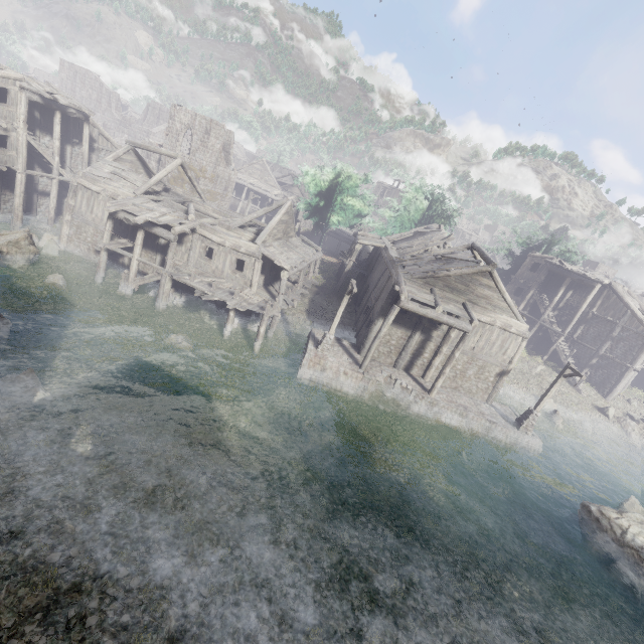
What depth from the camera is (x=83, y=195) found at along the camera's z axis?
899 inches

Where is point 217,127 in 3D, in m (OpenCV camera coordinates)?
(-10.95, -20.46, 33.84)

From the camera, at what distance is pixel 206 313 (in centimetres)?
2220

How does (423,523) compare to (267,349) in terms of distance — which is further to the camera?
(267,349)

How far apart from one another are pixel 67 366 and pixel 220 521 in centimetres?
977

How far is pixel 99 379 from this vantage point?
13781mm

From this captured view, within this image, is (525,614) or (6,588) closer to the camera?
(6,588)

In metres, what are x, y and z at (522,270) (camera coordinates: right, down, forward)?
(21.10, -5.45, 33.84)

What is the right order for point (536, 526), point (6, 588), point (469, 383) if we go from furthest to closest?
1. point (469, 383)
2. point (536, 526)
3. point (6, 588)

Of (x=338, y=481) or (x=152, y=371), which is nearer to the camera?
(x=338, y=481)

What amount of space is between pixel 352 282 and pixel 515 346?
39.3 feet

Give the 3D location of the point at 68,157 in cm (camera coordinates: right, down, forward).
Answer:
(-2183, -1419, 2778)

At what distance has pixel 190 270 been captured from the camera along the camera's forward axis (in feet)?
71.8

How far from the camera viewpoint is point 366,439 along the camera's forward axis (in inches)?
640

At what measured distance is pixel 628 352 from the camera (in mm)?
28188

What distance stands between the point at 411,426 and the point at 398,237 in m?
19.2

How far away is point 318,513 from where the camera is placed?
11.4 metres

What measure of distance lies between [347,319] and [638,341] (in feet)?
82.5

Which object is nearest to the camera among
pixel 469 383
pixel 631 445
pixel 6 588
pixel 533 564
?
pixel 6 588

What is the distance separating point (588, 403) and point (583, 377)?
13665 mm

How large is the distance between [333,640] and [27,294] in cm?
2134

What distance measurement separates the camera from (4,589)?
6703mm

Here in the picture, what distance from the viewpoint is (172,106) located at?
34469 mm
